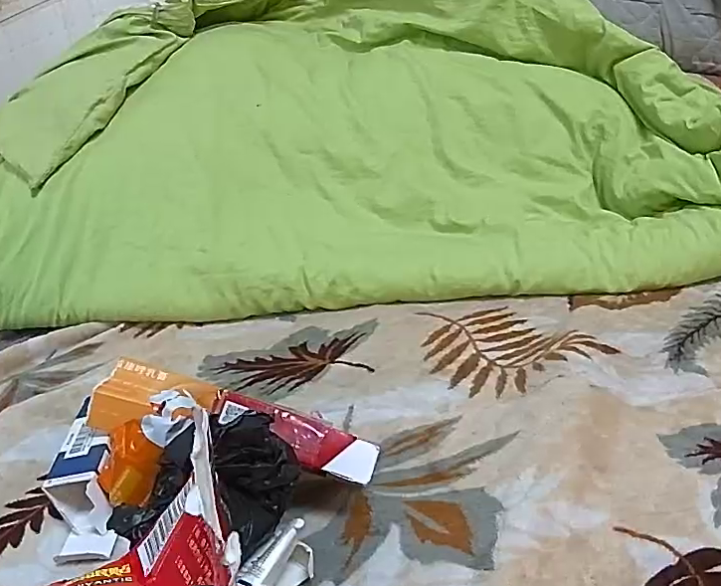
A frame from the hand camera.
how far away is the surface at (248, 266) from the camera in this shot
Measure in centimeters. 58.3 cm
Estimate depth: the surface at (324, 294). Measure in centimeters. 56.7 cm
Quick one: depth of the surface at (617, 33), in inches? 25.3 in
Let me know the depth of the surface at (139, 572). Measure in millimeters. 151 mm
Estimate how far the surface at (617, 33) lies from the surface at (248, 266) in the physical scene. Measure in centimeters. 52.0 cm
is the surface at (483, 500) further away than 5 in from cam Yes
